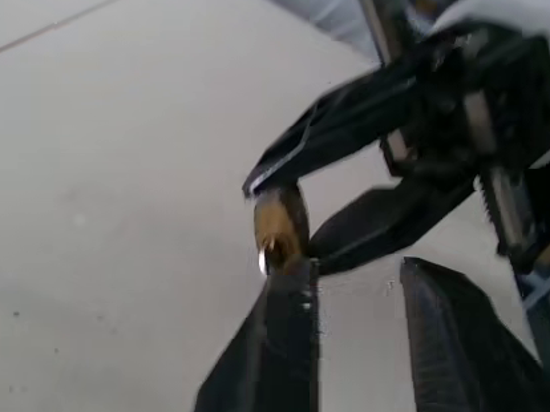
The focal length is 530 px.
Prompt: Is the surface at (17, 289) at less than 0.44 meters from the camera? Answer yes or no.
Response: yes

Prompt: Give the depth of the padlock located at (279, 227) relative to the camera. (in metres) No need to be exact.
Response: ~0.13 meters

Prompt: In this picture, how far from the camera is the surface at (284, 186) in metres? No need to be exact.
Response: ~0.13 meters

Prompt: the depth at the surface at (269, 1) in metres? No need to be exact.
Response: ~0.69 meters

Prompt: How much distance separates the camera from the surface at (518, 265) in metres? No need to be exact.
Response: ~0.16 meters

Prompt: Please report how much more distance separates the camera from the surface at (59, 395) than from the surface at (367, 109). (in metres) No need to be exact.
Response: ~0.04 meters

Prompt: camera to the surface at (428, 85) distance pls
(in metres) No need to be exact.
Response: ~0.15 meters

